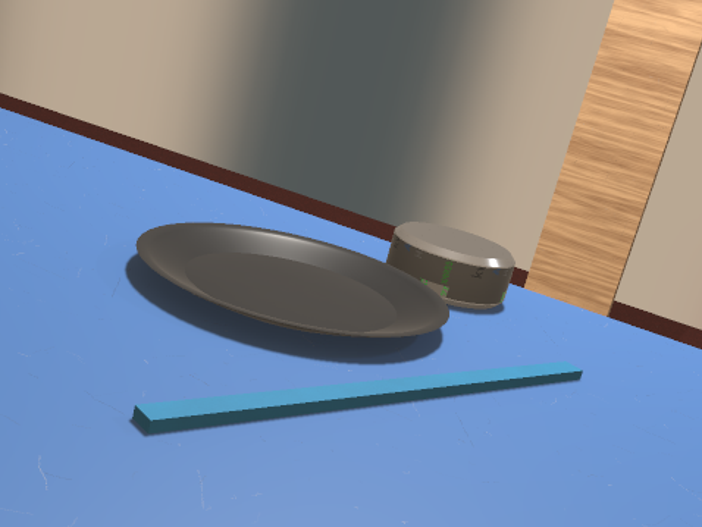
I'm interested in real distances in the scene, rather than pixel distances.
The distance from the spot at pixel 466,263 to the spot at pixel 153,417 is 294 millimetres.
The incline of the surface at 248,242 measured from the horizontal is 22 deg.
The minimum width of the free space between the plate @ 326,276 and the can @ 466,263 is 6 millimetres.
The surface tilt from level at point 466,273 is 90 deg.
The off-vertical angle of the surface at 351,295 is 90 deg.
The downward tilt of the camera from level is 15 deg.
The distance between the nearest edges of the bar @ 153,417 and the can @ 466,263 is 89 millimetres.
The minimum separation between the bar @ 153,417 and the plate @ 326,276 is 29 millimetres.
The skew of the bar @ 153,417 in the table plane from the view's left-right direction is 40 deg.
